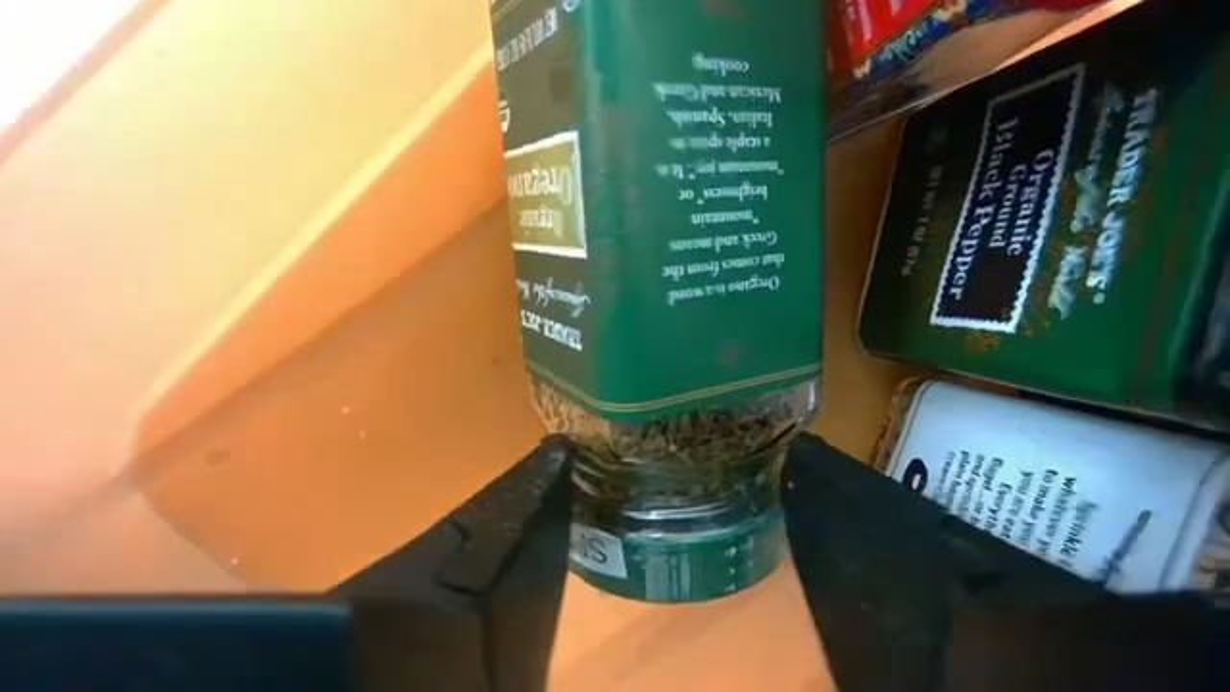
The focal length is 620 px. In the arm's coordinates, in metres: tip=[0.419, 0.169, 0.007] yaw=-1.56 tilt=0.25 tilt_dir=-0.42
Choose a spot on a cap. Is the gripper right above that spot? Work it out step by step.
Cap: at (681, 562)
Going straight down, the gripper lands at: (678, 460)
Error right in the image ≈ -0.003 m
Error up in the image ≈ -0.011 m
Image right, in the arm's axes = (cos(yaw), sin(yaw)) = (cos(-1.56), sin(-1.56)) = (0.011, -1.000)
Image up, in the arm's axes = (-sin(yaw), cos(yaw)) = (1.000, 0.011)
Move = error right × image right + error up × image up = -0.003 × (0.011, -1.000) + (-0.011) × (1.000, 0.011) = (-0.011, 0.003) m
Target = tip + move = (0.419, 0.169) + (-0.011, 0.003) = (0.408, 0.172) m
Length of the move = √((-0.011)² + 0.003²) = 0.011 m
Lined up (within 0.02 m)? 0.011 < 0.02, so yes
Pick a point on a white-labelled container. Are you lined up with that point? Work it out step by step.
White-labelled container: at (1040, 489)
Going straight down, the gripper lands at: (678, 460)
Error right in the image ≈ 0.051 m
Error up in the image ≈ 0.000 m
Image right, in the arm's axes = (cos(yaw), sin(yaw)) = (cos(-1.56), sin(-1.56)) = (0.011, -1.000)
Image up, in the arm's axes = (-sin(yaw), cos(yaw)) = (1.000, 0.011)
Move = error right × image right + error up × image up = 0.051 × (0.011, -1.000) + 0.000 × (1.000, 0.011) = (0.001, -0.051) m
Target = tip + move = (0.419, 0.169) + (0.001, -0.051) = (0.420, 0.118) m
Length of the move = √(0.001² + (-0.051)²) = 0.051 m
Lined up (within 0.02 m)? 0.051 ≥ 0.02, so no
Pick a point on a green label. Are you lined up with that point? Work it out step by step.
Green label: at (654, 229)
Going straight down, the gripper lands at: (678, 460)
Error right in the image ≈ -0.009 m
Error up in the image ≈ 0.038 m
Image right, in the arm's axes = (cos(yaw), sin(yaw)) = (cos(-1.56), sin(-1.56)) = (0.011, -1.000)
Image up, in the arm's axes = (-sin(yaw), cos(yaw)) = (1.000, 0.011)
Move = error right × image right + error up × image up = -0.009 × (0.011, -1.000) + 0.038 × (1.000, 0.011) = (0.038, 0.009) m
Target = tip + move = (0.419, 0.169) + (0.038, 0.009) = (0.457, 0.178) m
Length of the move = √(0.038² + 0.009²) = 0.039 m
Lined up (within 0.02 m)? 0.039 ≥ 0.02, so no
